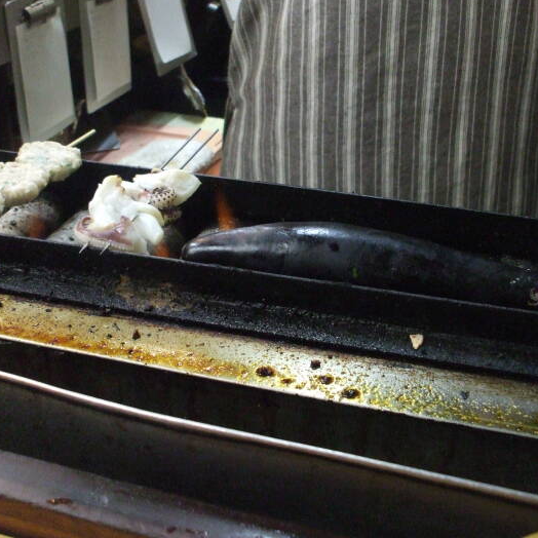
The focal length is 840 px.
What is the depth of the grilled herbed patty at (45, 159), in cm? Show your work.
Endpoints: (18, 149), (78, 168)
True size ~ 5.7 cm
Size in the image = sqrt((78 - 18)**2 + (168 - 149)**2) = 63 px
Depth = focal length * true size / size in the image = 840 * 5.7 / 63 = 76.0 cm
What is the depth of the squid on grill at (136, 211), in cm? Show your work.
Endpoints: (75, 238), (200, 182)
True size ~ 11.2 cm
Size in the image = sqrt((200 - 75)**2 + (238 - 182)**2) = 137 px
Depth = focal length * true size / size in the image = 840 * 11.2 / 137 = 68.7 cm
